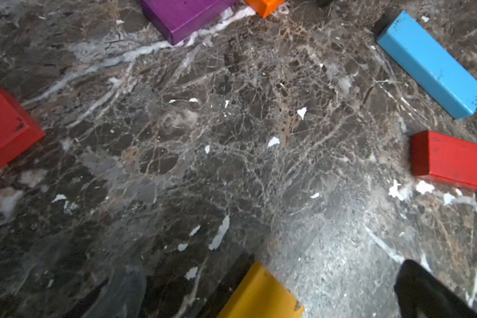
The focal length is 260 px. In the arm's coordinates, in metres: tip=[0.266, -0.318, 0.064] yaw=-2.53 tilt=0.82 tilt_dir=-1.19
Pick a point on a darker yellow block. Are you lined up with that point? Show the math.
Darker yellow block: at (249, 317)
Spot straight below the gripper: (243, 255)
Error right in the image ≈ 0.001 m
Error up in the image ≈ -0.024 m
Image right, in the arm's axes = (cos(yaw), sin(yaw)) = (cos(-2.53), sin(-2.53)) = (-0.819, -0.574)
Image up, in the arm's axes = (-sin(yaw), cos(yaw)) = (0.574, -0.819)
Move = error right × image right + error up × image up = 0.001 × (-0.819, -0.574) + (-0.024) × (0.574, -0.819) = (-0.015, 0.019) m
Goal = tip + move = (0.266, -0.318) + (-0.015, 0.019) = (0.251, -0.299) m
Distance to move = √((-0.015)² + 0.019²) = 0.024 m
Lined up (within 0.02 m)? 0.024 ≥ 0.02, so no
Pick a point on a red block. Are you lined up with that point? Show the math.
Red block: at (454, 162)
Spot straight below the gripper: (243, 255)
Error right in the image ≈ 0.140 m
Error up in the image ≈ 0.051 m
Image right, in the arm's axes = (cos(yaw), sin(yaw)) = (cos(-2.53), sin(-2.53)) = (-0.819, -0.574)
Image up, in the arm's axes = (-sin(yaw), cos(yaw)) = (0.574, -0.819)
Move = error right × image right + error up × image up = 0.140 × (-0.819, -0.574) + 0.051 × (0.574, -0.819) = (-0.085, -0.122) m
Goal = tip + move = (0.266, -0.318) + (-0.085, -0.122) = (0.181, -0.440) m
Distance to move = √((-0.085)² + (-0.122)²) = 0.149 m
Lined up (within 0.02 m)? 0.149 ≥ 0.02, so no
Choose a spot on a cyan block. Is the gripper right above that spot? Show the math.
Cyan block: at (429, 66)
Spot straight below the gripper: (243, 255)
Error right in the image ≈ 0.135 m
Error up in the image ≈ 0.117 m
Image right, in the arm's axes = (cos(yaw), sin(yaw)) = (cos(-2.53), sin(-2.53)) = (-0.819, -0.574)
Image up, in the arm's axes = (-sin(yaw), cos(yaw)) = (0.574, -0.819)
Move = error right × image right + error up × image up = 0.135 × (-0.819, -0.574) + 0.117 × (0.574, -0.819) = (-0.043, -0.173) m
Goal = tip + move = (0.266, -0.318) + (-0.043, -0.173) = (0.223, -0.491) m
Distance to move = √((-0.043)² + (-0.173)²) = 0.178 m
Lined up (within 0.02 m)? 0.178 ≥ 0.02, so no
